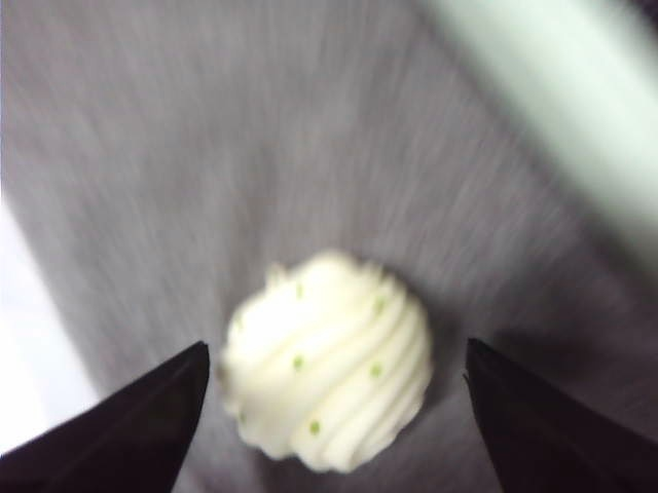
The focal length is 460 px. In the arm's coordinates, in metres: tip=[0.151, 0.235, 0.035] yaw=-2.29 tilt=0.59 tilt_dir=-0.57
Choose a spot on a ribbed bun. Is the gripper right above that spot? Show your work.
Ribbed bun: pixel (327, 359)
Spot straight below the gripper: (340, 356)
Gap right in the picture ≈ -0.003 m
Gap up in the picture ≈ -0.001 m
Picture right, in the arm's axes = (cos(yaw), sin(yaw)) = (cos(-2.29), sin(-2.29)) = (-0.659, -0.752)
Picture up, in the arm's axes = (-sin(yaw), cos(yaw)) = (0.752, -0.659)
Move = gap right * picture right + gap up * picture up = -0.003 * (-0.659, -0.752) + (-0.001) * (0.752, -0.659) = (0.001, 0.003) m
Target = tip + move = (0.151, 0.235) + (0.001, 0.003) = (0.152, 0.238) m
Distance to move = sqrt(0.001^2 + 0.003^2) = 0.003 m
Lined up (within 0.02 m)? 0.003 < 0.02, so yes
